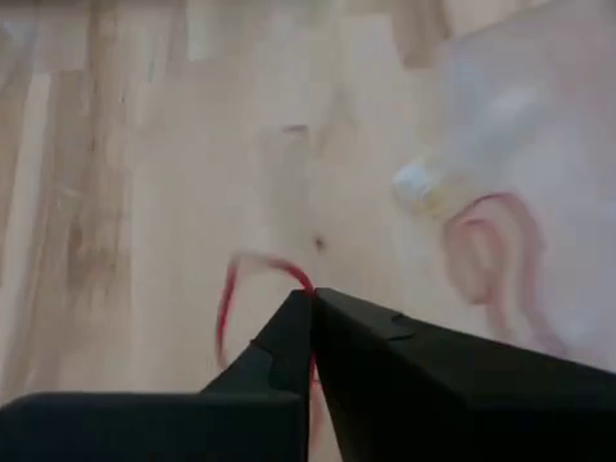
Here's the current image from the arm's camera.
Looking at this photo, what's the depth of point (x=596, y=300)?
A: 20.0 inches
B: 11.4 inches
B

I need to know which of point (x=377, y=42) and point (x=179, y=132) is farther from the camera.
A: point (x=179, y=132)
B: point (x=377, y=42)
B

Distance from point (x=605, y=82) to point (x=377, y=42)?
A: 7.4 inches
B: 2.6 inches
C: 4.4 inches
A

